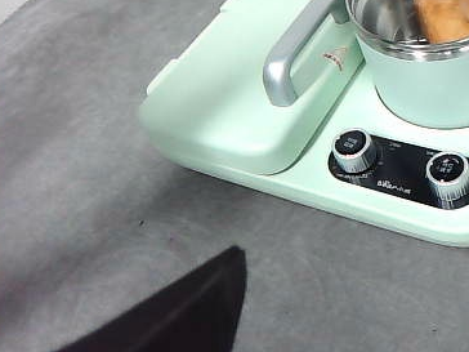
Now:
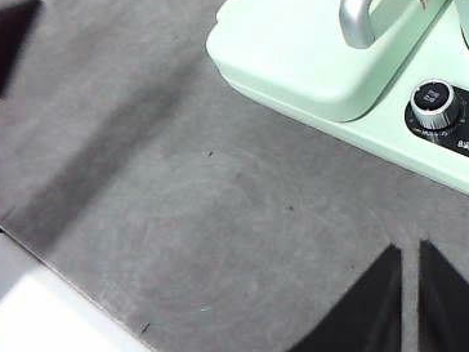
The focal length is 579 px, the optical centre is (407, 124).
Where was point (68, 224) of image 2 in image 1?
out of view
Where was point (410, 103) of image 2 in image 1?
[332, 152]
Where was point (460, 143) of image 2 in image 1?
[379, 183]
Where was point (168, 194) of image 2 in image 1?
[99, 265]
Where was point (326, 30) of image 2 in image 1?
[252, 93]
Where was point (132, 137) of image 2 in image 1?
[61, 215]
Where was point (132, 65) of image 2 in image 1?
[60, 147]
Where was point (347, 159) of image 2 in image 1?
[277, 213]
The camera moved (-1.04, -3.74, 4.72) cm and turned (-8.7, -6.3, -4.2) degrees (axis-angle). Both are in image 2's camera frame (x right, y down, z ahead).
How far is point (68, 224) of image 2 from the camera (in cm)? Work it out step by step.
Match in image 1: out of view, so can't triangulate
Depth ≈ 53.5 cm
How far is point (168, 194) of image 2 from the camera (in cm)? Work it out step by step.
Match in image 1: (99, 265)
Lens distortion: small
Corrected for the turn = (99, 265) rotated by (8.7, 6.3, 4.2) degrees = (176, 151)
Parallax in y = 151 - 194 = -43 px
Pixels from centre = 151 - 124 = 27 px
Depth = (focal length · move down - pixels from centre · move ahead) / parallax = (579 · (-3.74) - 27 · 4.72) / (-43) = (-2165.46 - 127.44) / (-43) = -2292.9 / (-43) = 53.3 cm
